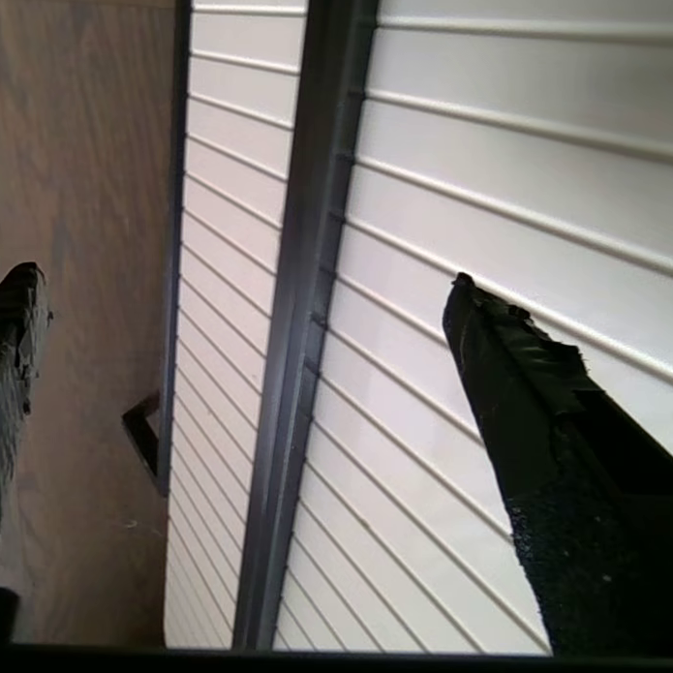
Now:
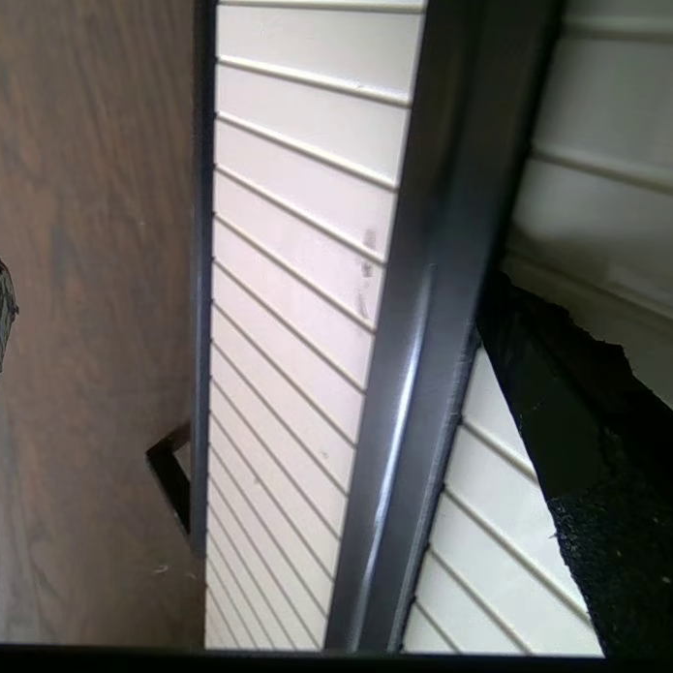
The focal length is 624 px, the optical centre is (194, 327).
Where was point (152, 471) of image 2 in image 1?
[127, 432]
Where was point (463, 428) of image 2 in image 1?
[329, 327]
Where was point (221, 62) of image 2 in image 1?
[191, 97]
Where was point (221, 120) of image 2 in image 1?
[191, 140]
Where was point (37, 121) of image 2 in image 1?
[47, 134]
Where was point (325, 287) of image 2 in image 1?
[256, 250]
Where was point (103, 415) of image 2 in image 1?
[87, 381]
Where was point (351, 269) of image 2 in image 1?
[270, 236]
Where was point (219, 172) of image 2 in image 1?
[188, 176]
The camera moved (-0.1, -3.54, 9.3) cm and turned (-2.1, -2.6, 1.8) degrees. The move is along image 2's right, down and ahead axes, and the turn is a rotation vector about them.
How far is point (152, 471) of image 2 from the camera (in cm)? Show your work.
Match in image 1: (127, 432)
Lens distortion: small
Corrected for the turn = (127, 432) rotated by (2.1, 2.6, -1.8) degrees = (159, 410)
Disparity in y = 410 - 471 = -61 px
Pixels from centre = 410 - 327 = 83 px
Depth = (focal length * move down - pixels from centre * move ahead) / disparity = (624 * (-3.54) - 83 * 9.3) / (-61) = (-2208.96 - 771.9) / (-61) = -2980.86 / (-61) = 48.9 cm
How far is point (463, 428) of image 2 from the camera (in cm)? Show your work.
Match in image 1: (329, 327)
Lens distortion: small
Corrected for the turn = (329, 327) rotated by (2.1, 2.6, -1.8) degrees = (359, 299)
Disparity in y = 299 - 428 = -129 px
Pixels from centre = 299 - 327 = -28 px
Depth = (focal length * move down - pixels from centre * move ahead) / disparity = (624 * (-3.54) - (-28) * 9.3) / (-129) = (-2208.96 - (-260.4)) / (-129) = -1948.56 / (-129) = 15.1 cm
